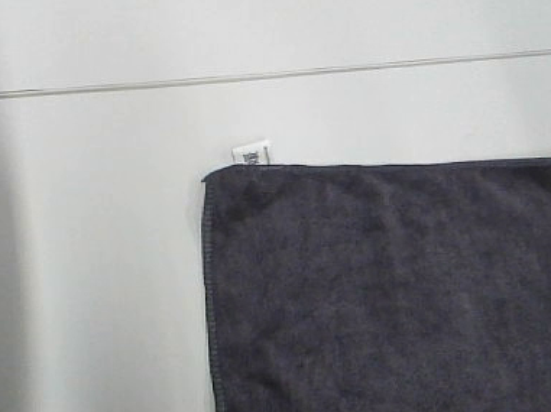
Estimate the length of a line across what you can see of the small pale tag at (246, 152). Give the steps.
Actual size: about 2.4 cm
Edges: (233, 152), (269, 152)
Size in the image = 269 - 233 = 36 px
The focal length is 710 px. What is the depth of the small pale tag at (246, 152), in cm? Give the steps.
Distance from the camera = focal length * actual size / size in the image = 710 * 2.4 / 36 = 47.3 cm
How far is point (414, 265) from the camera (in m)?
0.461
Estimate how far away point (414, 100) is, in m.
0.505
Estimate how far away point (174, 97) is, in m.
0.481
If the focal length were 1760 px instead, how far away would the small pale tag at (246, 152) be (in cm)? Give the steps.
Distance from the camera = focal length * actual size / size in the image = 1760 * 2.4 / 36 = 117.3 cm
